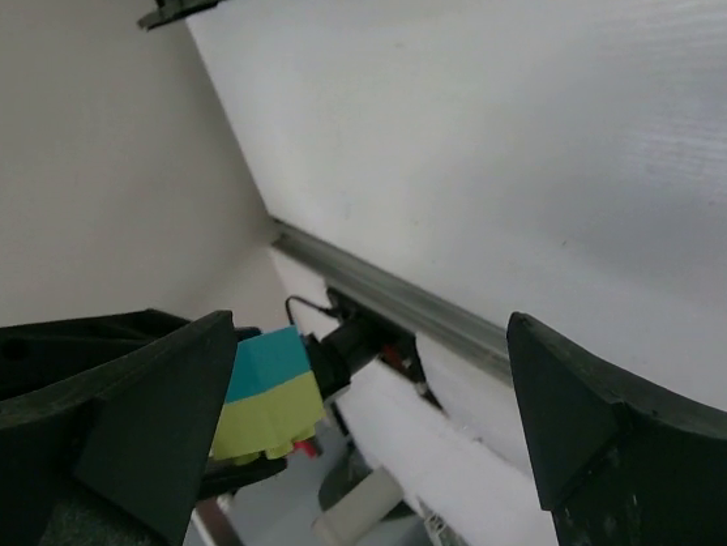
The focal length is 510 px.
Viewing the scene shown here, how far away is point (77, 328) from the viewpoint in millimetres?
217

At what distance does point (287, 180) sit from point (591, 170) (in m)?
0.457

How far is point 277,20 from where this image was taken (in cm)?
47.5

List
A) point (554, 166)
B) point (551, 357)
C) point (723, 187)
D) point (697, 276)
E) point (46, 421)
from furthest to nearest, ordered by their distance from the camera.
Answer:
point (554, 166), point (697, 276), point (723, 187), point (551, 357), point (46, 421)

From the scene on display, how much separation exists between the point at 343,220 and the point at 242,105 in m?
0.217

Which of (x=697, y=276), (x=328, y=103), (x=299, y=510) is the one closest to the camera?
(x=697, y=276)

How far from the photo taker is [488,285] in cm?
42.2

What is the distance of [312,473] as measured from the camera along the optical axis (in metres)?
2.862

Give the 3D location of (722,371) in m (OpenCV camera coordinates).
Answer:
(0.202, 0.056, 0.278)

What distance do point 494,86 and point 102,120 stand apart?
1.938ft

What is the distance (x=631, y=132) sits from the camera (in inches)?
9.73

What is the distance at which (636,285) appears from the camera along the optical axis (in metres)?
0.295

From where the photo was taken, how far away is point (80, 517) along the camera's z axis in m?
0.080

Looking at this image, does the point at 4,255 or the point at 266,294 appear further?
the point at 266,294

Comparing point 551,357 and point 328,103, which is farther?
point 328,103

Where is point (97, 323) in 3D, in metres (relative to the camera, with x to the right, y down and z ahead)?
(-0.113, 0.021, 0.223)

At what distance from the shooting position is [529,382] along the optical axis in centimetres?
12.3

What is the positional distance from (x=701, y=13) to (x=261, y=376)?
0.731 ft

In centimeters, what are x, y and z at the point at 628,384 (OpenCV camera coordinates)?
(4.7, 2.0, 8.8)

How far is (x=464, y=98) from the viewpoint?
331mm

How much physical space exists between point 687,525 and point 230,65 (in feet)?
2.175

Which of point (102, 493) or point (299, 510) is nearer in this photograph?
point (102, 493)

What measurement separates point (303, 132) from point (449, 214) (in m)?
0.223
